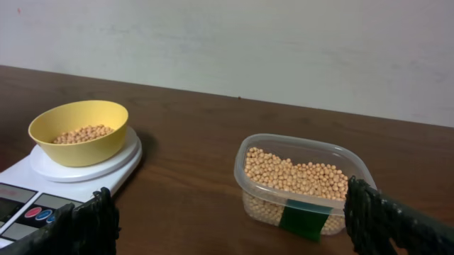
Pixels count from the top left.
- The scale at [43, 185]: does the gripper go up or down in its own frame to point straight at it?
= down
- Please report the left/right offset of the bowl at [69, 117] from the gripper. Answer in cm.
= left by 24
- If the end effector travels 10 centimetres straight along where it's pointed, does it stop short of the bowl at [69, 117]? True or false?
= True
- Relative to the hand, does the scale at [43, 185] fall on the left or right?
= left
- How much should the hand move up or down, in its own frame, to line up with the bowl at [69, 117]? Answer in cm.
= down by 6
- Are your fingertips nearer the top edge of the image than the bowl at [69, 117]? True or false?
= False
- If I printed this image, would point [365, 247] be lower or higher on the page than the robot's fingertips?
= Lower
